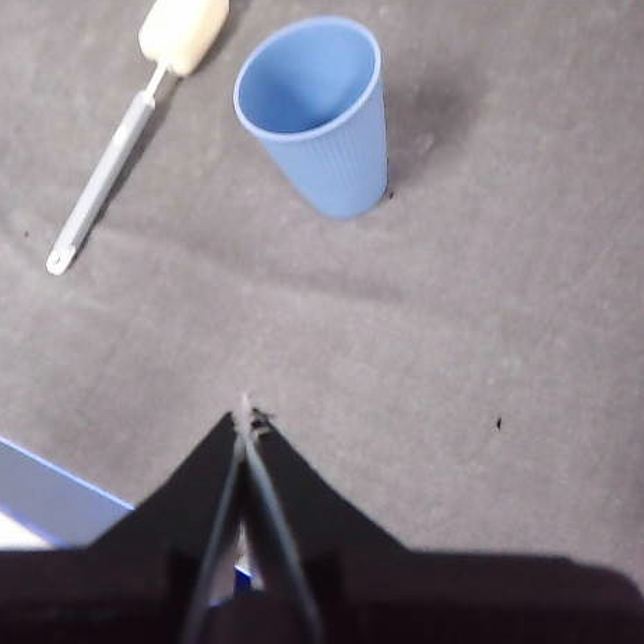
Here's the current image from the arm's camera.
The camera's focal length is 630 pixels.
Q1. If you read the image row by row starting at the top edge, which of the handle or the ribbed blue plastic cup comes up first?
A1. the ribbed blue plastic cup

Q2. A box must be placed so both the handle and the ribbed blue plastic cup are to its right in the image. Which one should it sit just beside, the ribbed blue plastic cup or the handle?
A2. the handle

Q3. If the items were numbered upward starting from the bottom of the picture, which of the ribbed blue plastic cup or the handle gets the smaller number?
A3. the handle

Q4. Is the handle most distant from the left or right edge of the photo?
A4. right

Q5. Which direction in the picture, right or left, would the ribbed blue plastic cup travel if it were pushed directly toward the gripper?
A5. left

